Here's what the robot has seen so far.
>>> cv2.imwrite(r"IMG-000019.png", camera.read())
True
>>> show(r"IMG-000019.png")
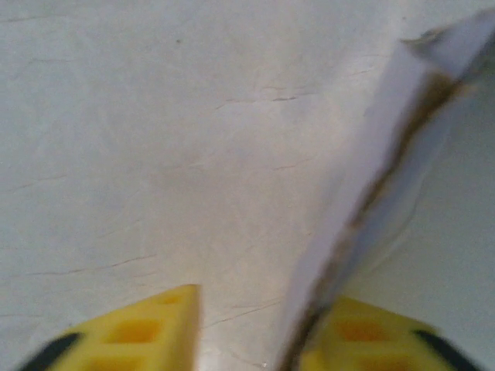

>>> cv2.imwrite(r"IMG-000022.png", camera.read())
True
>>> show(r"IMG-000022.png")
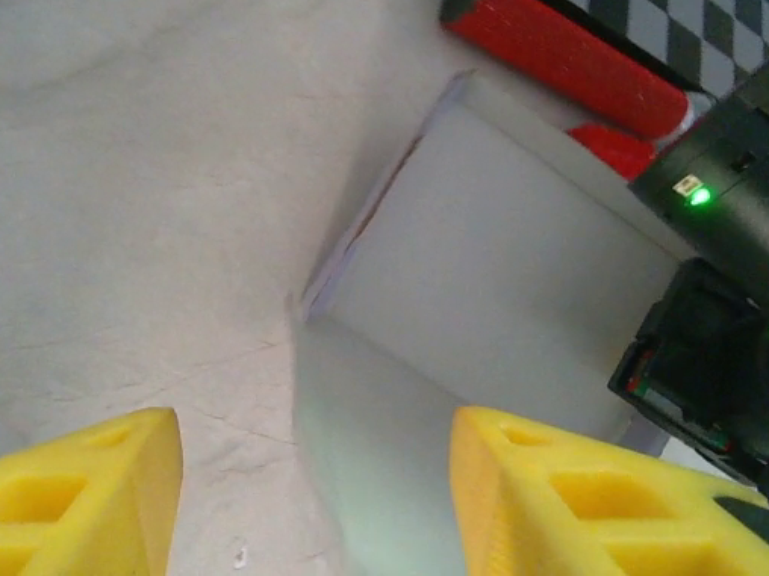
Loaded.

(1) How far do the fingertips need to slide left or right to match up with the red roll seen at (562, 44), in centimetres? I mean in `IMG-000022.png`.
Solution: right 15.6 cm
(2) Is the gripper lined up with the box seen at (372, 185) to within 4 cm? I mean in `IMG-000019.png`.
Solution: no
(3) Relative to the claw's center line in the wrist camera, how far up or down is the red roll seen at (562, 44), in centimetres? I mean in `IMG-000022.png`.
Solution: up 0.7 cm
